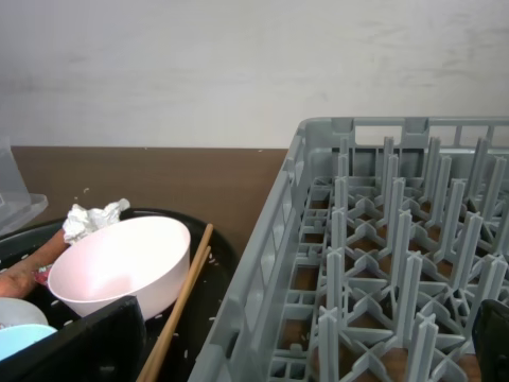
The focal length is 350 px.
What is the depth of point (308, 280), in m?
0.337
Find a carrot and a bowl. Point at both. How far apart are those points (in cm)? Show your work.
Carrot: at (13, 284), depth ≈ 32.2 cm
Bowl: at (128, 260), depth ≈ 35.8 cm
Gap in the image plane ≈ 9.3 cm
Depth gap = 35.8 - 32.2 = 3.6 cm
Distance = sqrt(gap in the image plane^2 + depth gap^2) = sqrt(9.3^2 + 3.6^2) = 10.0 cm
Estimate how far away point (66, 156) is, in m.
0.677
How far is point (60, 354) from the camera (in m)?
0.064
